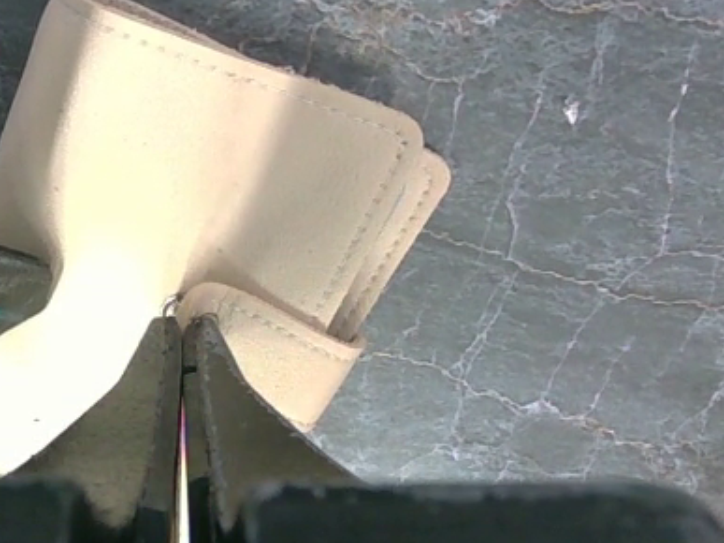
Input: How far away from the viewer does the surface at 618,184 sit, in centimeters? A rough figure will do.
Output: The surface at 618,184 sits about 17 centimeters away.
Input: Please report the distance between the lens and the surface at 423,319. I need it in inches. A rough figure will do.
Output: About 7 inches from the camera.
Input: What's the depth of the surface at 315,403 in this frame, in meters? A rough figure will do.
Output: I'd say 0.16 meters.
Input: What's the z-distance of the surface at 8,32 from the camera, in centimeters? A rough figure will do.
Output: It's about 14 centimeters away.
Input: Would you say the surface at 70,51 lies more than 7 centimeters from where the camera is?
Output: yes
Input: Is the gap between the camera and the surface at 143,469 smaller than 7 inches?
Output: yes
